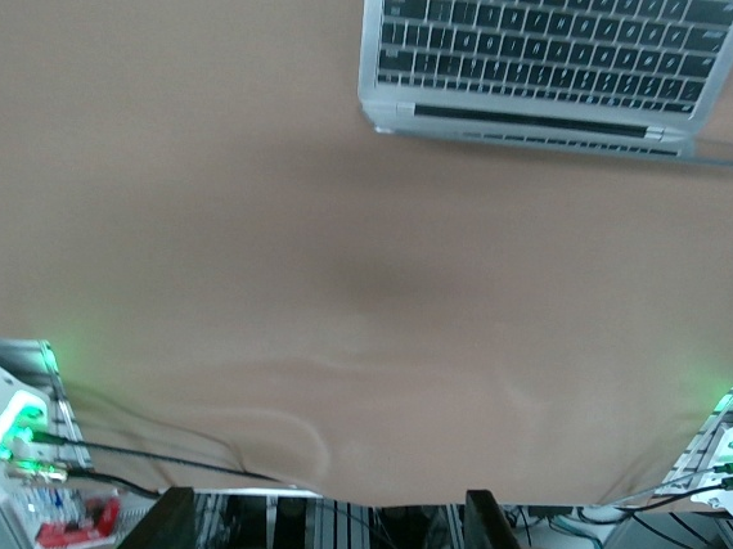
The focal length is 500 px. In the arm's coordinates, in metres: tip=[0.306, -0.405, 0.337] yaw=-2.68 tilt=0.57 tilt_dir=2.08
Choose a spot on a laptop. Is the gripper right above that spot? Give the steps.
Laptop: pixel (623, 77)
Where the gripper would land: (335, 149)
Offset right in the picture ≈ 0.238 m
Offset up in the picture ≈ 0.054 m
Picture right, in the arm's axes = (cos(yaw), sin(yaw)) = (cos(-2.68), sin(-2.68)) = (-0.895, -0.445)
Picture up, in the arm's axes = (-sin(yaw), cos(yaw)) = (0.445, -0.895)
Move = offset right * picture right + offset up * picture up = 0.238 * (-0.895, -0.445) + 0.054 * (0.445, -0.895) = (-0.189, -0.154) m
Goal = tip + move = (0.306, -0.405) + (-0.189, -0.154) = (0.117, -0.559) m
Distance to move = sqrt((-0.189)^2 + (-0.154)^2) = 0.244 m
Lined up (within 0.02 m)? 0.244 >= 0.02, so no
